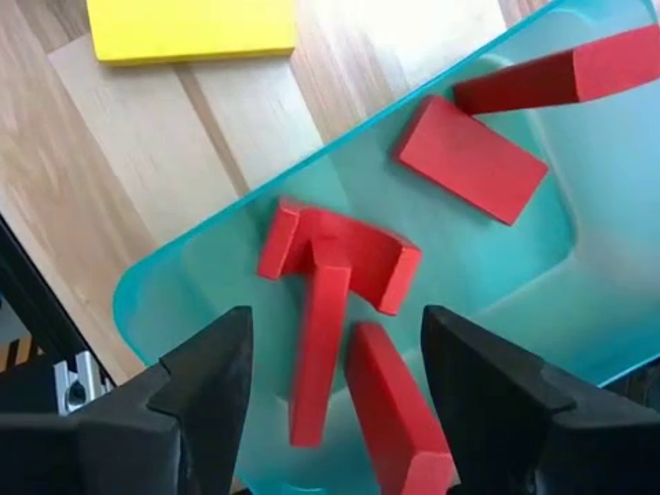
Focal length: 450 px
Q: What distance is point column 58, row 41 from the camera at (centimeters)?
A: 16.9 cm.
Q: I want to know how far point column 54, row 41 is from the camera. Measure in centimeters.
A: 16.9 cm.
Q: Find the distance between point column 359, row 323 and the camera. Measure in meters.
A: 0.214 m.
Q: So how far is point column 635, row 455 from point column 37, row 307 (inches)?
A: 8.8 in.
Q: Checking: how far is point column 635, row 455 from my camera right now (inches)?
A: 1.9 in.
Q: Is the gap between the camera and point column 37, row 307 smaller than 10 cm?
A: No.
